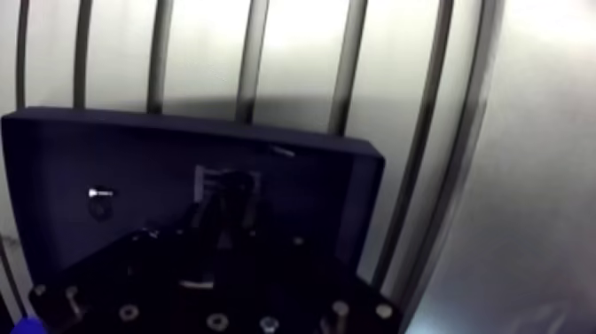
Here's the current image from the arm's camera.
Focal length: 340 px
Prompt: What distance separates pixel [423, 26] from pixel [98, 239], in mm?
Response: roughly 232 mm

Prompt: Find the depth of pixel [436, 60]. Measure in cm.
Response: roughly 17.4 cm

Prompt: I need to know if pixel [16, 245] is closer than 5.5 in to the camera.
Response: nope

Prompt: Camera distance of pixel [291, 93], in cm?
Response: roughly 17.2 cm

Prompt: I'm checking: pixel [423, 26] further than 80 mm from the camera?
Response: yep

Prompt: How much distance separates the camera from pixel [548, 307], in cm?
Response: roughly 23.6 cm

